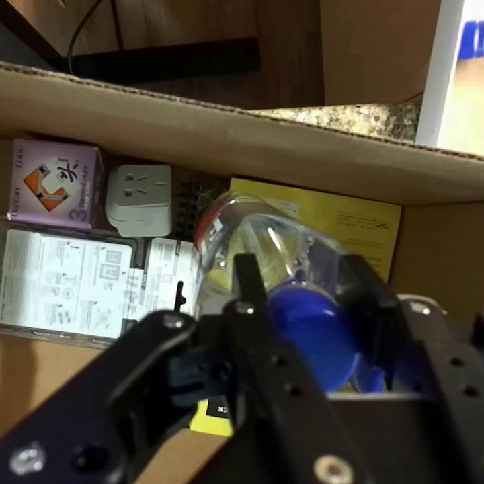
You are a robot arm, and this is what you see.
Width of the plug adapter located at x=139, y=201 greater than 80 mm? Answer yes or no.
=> no
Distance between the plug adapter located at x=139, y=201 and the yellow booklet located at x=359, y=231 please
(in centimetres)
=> 17.6 cm
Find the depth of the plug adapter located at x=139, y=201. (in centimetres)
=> 37.6 cm
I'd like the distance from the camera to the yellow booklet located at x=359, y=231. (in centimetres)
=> 39.4 cm
